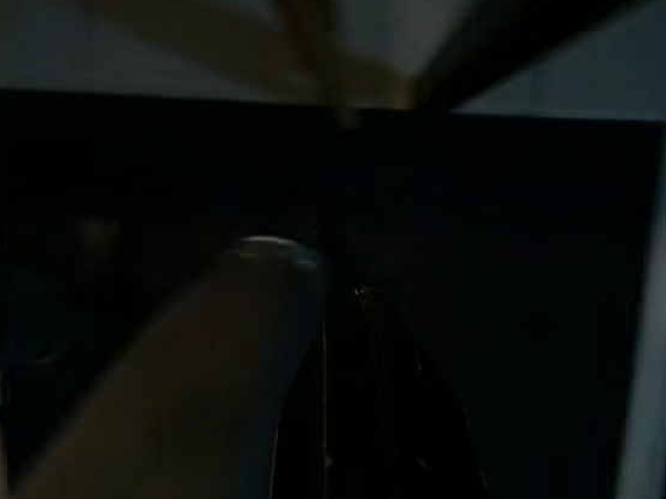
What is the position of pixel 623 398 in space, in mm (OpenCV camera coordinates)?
(410, 210, 706)

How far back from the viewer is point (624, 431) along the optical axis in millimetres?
719

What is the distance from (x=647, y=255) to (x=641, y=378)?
0.581 feet

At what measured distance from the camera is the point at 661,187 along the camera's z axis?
65.2cm

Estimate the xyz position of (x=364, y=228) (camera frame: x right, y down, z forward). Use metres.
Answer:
(0.042, -0.029, 0.661)

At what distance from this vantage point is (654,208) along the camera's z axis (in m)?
0.657

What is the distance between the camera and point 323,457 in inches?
2.62

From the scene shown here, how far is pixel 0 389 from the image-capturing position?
71.0 cm

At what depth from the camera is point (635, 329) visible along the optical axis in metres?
0.687

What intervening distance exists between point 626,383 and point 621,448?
10.2cm

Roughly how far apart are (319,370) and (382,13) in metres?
0.643

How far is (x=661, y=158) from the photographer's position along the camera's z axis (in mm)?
646

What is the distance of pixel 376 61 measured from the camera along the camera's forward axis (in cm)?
63.3

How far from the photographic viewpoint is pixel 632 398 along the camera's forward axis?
0.706 m

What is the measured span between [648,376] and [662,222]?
0.217m

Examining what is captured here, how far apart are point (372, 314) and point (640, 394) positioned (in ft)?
2.534

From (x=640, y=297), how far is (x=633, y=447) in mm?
226

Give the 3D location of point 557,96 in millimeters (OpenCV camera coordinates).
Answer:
(289, -198, 629)
